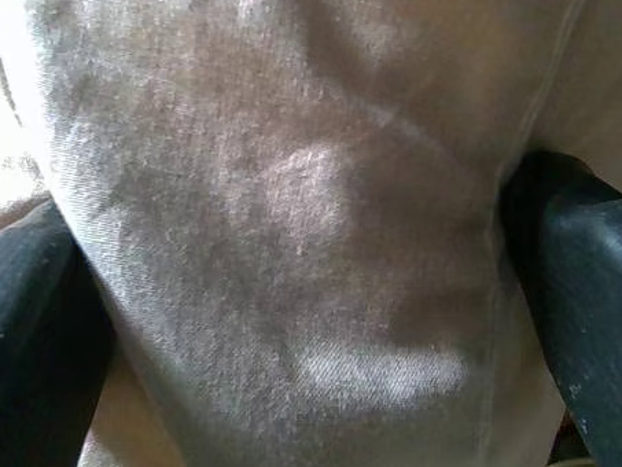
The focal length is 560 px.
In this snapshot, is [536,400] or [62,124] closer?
[62,124]

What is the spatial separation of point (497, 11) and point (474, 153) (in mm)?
19

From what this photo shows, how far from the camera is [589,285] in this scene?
69 mm

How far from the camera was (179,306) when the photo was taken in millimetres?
71

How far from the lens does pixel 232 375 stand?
73 millimetres

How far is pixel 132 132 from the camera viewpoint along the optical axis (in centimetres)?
6.6

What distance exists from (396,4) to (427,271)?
35mm

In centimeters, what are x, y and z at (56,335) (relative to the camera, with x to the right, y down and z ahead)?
(-3.1, 1.2, 6.7)

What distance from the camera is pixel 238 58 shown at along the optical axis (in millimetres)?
63

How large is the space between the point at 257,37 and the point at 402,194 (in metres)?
0.027

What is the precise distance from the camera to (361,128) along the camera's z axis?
0.222 ft

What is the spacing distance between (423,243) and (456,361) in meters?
0.018

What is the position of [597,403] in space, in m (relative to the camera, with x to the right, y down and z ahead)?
(0.036, 0.021, 0.069)

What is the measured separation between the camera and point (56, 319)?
0.066 m

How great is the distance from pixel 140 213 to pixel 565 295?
0.186 feet

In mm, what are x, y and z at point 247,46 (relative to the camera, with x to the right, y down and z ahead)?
(-7, -22, 63)

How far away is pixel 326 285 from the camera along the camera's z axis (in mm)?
73

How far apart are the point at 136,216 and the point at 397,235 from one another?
0.034m

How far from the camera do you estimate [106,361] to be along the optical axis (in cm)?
8.2

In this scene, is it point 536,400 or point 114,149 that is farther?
point 536,400

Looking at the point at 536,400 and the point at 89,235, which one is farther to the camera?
the point at 536,400
